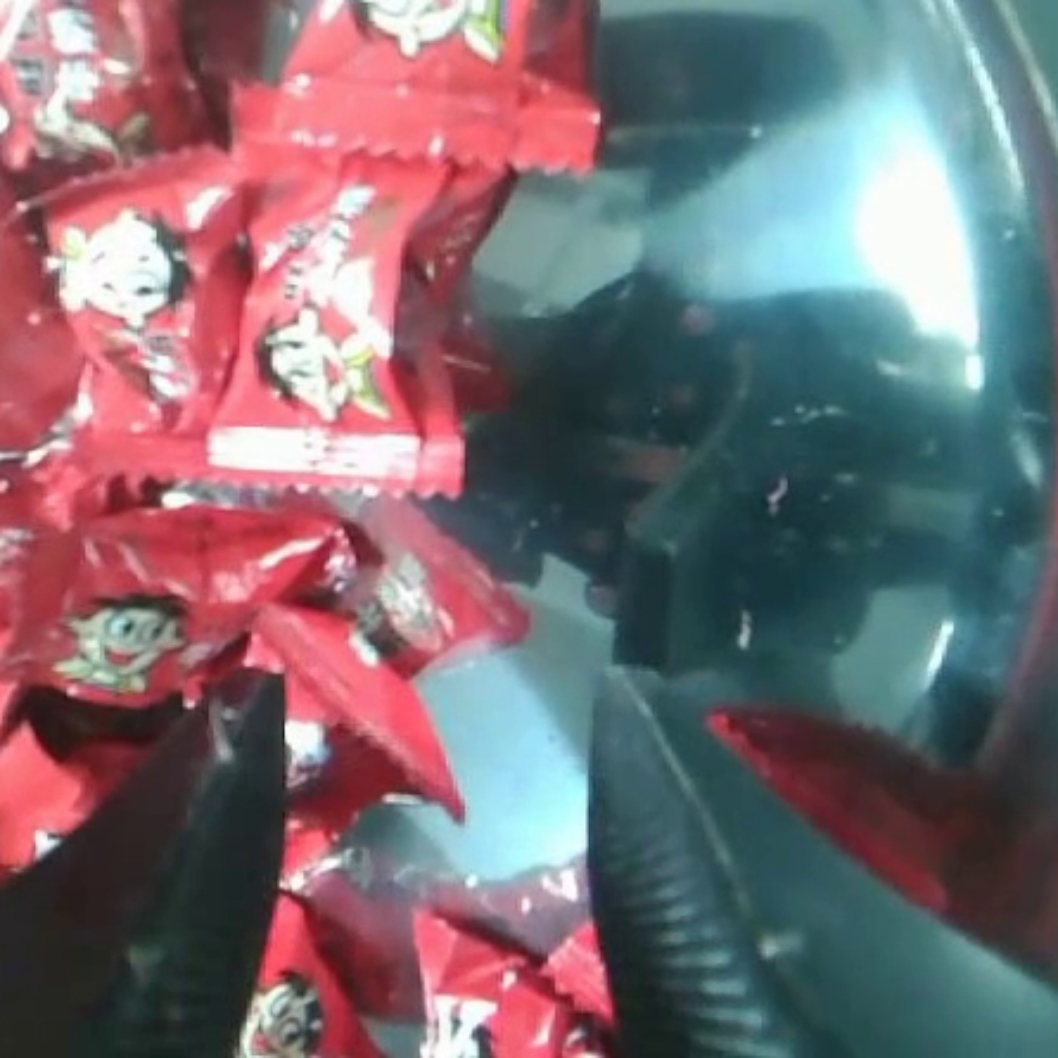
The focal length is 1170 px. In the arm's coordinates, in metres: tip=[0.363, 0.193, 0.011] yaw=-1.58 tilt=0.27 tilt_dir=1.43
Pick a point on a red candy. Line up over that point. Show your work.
Red candy: pixel (359, 717)
Spot straight below the gripper: (488, 660)
Error right in the image ≈ -0.012 m
Error up in the image ≈ -0.002 m
Image right, in the arm's axes = (cos(yaw), sin(yaw)) = (cos(-1.58), sin(-1.58)) = (-0.009, -1.000)
Image up, in the arm's axes = (-sin(yaw), cos(yaw)) = (1.000, -0.009)
Move = error right × image right + error up × image up = -0.012 × (-0.009, -1.000) + (-0.002) × (1.000, -0.009) = (-0.002, 0.012) m
Target = tip + move = (0.363, 0.193) + (-0.002, 0.012) = (0.361, 0.205) m
Length of the move = √((-0.002)² + 0.012²) = 0.012 m
Lined up before moving (within 0.02 m)? 0.012 < 0.02, so yes
